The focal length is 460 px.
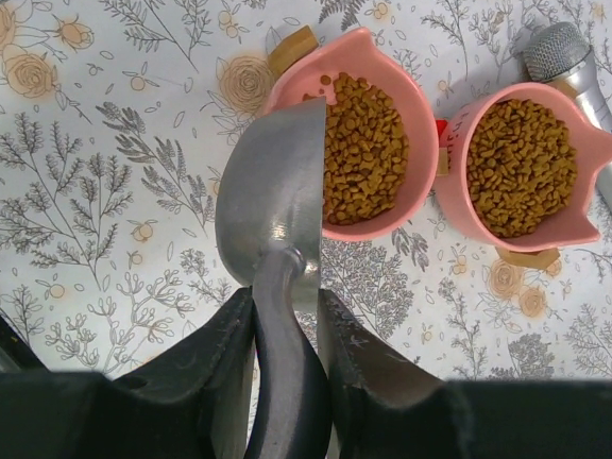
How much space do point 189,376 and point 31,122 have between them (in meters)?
0.28

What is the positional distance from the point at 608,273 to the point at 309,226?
0.43m

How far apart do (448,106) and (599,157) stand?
12.2cm

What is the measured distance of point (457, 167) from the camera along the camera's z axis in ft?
1.09

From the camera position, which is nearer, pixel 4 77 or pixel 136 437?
pixel 136 437

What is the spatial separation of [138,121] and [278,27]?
0.12 m

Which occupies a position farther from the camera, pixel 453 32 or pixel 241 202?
pixel 453 32

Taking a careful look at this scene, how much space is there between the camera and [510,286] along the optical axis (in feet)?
1.38

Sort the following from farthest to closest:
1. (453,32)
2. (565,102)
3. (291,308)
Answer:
(453,32) > (565,102) > (291,308)

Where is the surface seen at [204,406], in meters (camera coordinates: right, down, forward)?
(-0.015, 0.025, 0.064)

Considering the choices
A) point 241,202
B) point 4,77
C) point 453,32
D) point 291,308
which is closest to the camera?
point 291,308

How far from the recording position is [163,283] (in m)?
0.32

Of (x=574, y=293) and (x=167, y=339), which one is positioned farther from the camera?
(x=574, y=293)

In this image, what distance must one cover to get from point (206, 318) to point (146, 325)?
0.04 m

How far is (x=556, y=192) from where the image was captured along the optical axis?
0.37 meters

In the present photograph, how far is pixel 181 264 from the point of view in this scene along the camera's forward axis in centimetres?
32.1

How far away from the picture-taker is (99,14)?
0.30 metres

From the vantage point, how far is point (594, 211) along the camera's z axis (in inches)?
17.63

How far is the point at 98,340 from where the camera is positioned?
12.02 inches

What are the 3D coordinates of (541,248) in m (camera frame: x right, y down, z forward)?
(0.182, 0.015, 0.356)

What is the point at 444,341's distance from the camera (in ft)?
1.31

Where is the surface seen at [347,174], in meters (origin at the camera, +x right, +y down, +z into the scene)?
(0.029, -0.038, 0.318)

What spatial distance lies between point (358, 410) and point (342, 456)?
2.4cm
